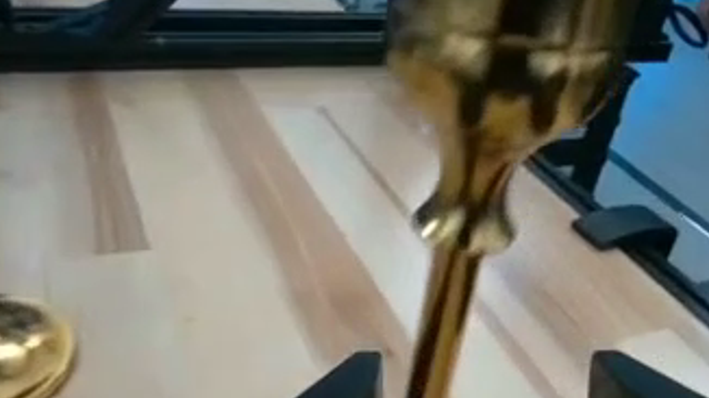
Question: If I drew a straight line from point (x=688, y=179) to point (x=449, y=316), how long would it be? Give it in m.
Answer: 2.585m

Question: Is point (x=688, y=179) less than 1m from the camera?
Answer: no

Question: camera-to-point (x=699, y=201) minus camera-to-point (x=227, y=392)? Give it in m.
Answer: 2.007m

Question: I'm checking: point (x=449, y=316) further than 0.04m from the camera?
Answer: yes

Question: Figure out whether point (x=122, y=316) or point (x=220, y=159) is nearer the camera.
Answer: point (x=122, y=316)

